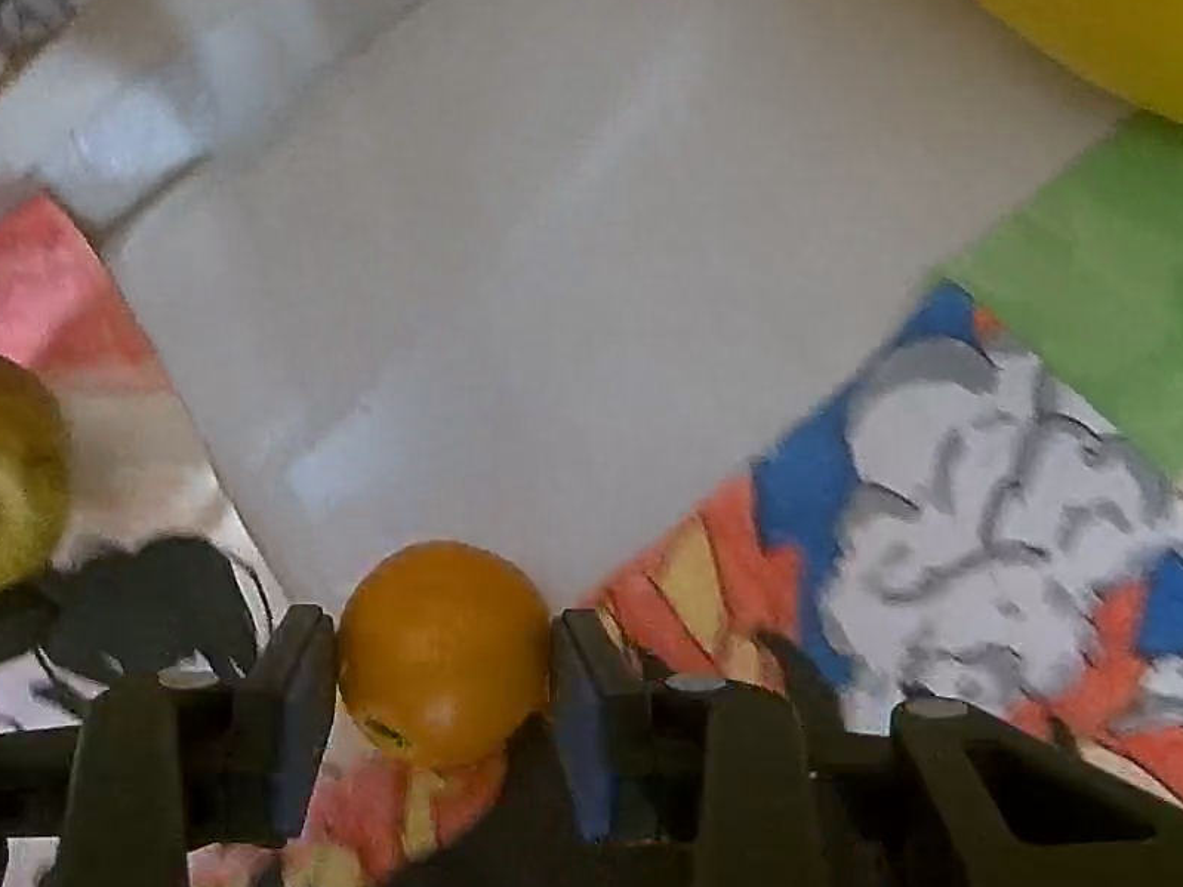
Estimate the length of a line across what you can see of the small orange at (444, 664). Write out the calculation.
Physical size ≈ 3.0 cm
Endpoints: (444, 542), (444, 769)
Apparent size = 769 - 542 = 227 px
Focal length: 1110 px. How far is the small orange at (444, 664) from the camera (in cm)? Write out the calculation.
Depth = focal length * physical size / apparent size = 1110 * 3.0 / 227 = 14.7 cm
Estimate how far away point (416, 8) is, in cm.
26.1
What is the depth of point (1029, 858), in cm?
6.2
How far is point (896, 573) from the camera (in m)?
0.16
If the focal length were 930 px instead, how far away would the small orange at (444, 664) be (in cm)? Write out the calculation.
Depth = focal length * physical size / apparent size = 930 * 3.0 / 227 = 12.3 cm
